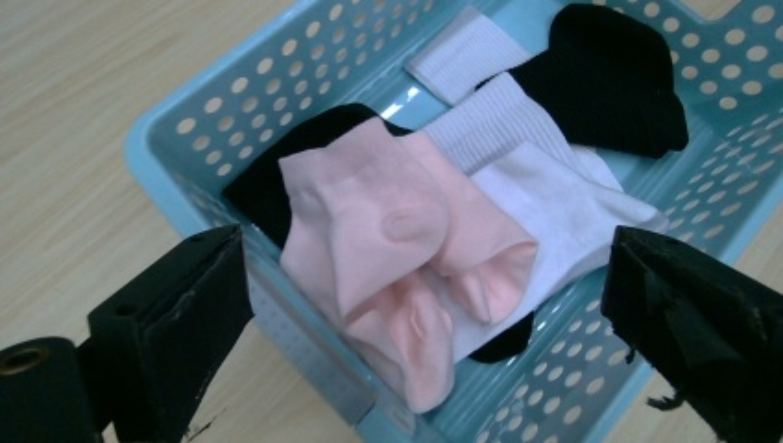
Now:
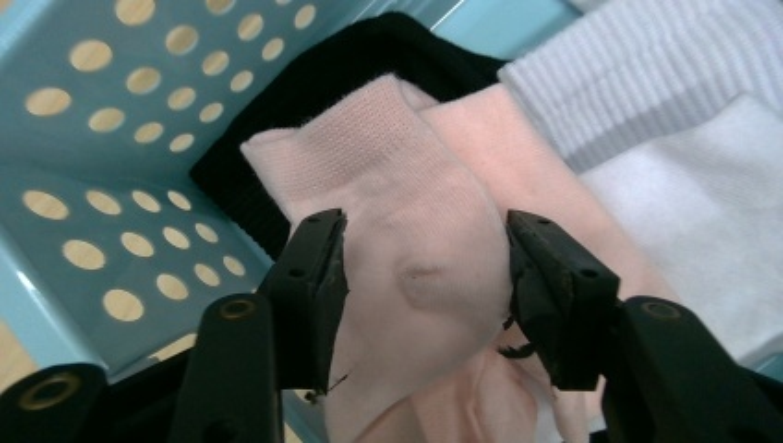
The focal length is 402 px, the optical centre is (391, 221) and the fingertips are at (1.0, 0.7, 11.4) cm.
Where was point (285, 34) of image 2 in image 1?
[294, 111]
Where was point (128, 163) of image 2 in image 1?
[196, 175]
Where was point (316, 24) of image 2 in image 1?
[310, 109]
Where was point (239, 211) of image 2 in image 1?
[257, 214]
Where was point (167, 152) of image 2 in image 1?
[215, 174]
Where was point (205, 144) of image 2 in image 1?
[235, 174]
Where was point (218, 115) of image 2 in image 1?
[248, 155]
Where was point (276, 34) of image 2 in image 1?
[290, 110]
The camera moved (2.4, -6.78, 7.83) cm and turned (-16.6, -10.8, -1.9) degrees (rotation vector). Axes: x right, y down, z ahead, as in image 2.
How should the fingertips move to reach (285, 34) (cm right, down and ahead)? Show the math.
Same point in image 1: (294, 111)
Lens distortion: small
With the camera's turn undone = (294, 111) rotated by (16.6, 10.8, 1.9) degrees = (371, -26)
Disparity in x = 371 - 285 = 86 px
Pixels from centre = 371 - 391 = -20 px
Depth = (focal length · move right - pixels from centre · move ahead) / disparity = (402 · 2.4 - (-20) · 7.83) / 86 = (964.8 - (-156.6)) / 86 = 1121.4 / 86 = 13.0 cm
Right of the camera = (x - centre x) · depth / focal length = (285 - 391) · 13.0 / 402 = -3.4 cm
Down from the camera = (y - centre y) · depth / focal length = (34 - 221) · 13.0 / 402 = -6.0 cm
Offset = (right, down, depth) - fingertips = (-3.4, -6.0, 13.0) - (1.0, 0.7, 11.4) = (-4.4, -6.7, 1.6) cm
Between the fingers? no
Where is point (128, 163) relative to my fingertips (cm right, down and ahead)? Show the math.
Same point in image 1: (196, 175)
Lens distortion: small
With the camera's turn undone = (196, 175) rotated by (16.6, 10.8, 1.9) degrees = (275, 52)
Disparity in x = 275 - 128 = 147 px
Pixels from centre = 275 - 391 = -116 px
Depth = (focal length · move right - pixels from centre · move ahead) / disparity = (402 · 2.4 - (-116) · 7.83) / 147 = (964.8 - (-908.28)) / 147 = 1873.08 / 147 = 12.7 cm
Right of the camera = (x - centre x) · depth / focal length = (128 - 391) · 12.7 / 402 = -8.3 cm
Down from the camera = (y - centre y) · depth / focal length = (163 - 221) · 12.7 / 402 = -1.8 cm
Offset = (right, down, depth) - fingertips = (-8.3, -1.8, 12.7) - (1.0, 0.7, 11.4) = (-9.3, -2.5, 1.3) cm
Between the fingers? no
